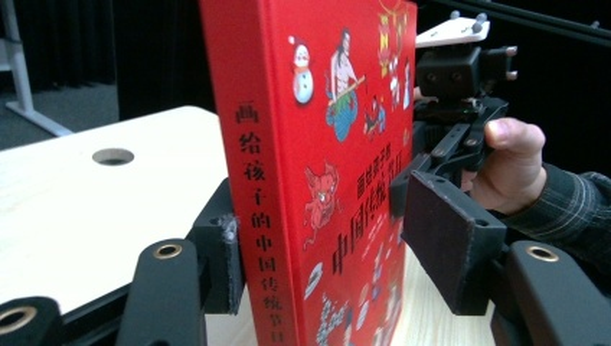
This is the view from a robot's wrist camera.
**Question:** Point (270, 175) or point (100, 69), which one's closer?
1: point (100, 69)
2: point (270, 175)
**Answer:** 2

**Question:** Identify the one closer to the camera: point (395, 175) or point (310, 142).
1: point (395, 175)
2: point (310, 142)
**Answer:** 2

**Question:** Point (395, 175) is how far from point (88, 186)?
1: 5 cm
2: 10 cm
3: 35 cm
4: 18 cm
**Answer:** 3

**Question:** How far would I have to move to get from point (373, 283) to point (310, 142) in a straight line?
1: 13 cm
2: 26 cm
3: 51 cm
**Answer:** 1

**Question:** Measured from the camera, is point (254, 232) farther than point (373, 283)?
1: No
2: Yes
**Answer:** 1

